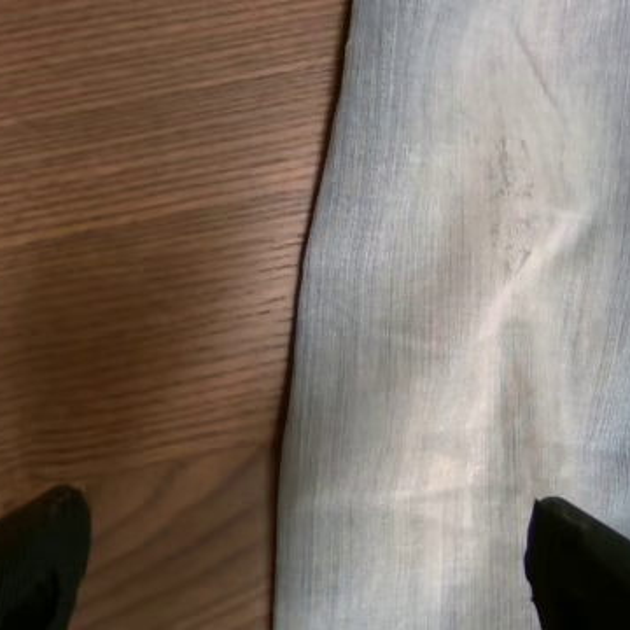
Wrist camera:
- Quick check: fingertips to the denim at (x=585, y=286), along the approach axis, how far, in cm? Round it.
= 14
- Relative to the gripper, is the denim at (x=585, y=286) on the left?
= no
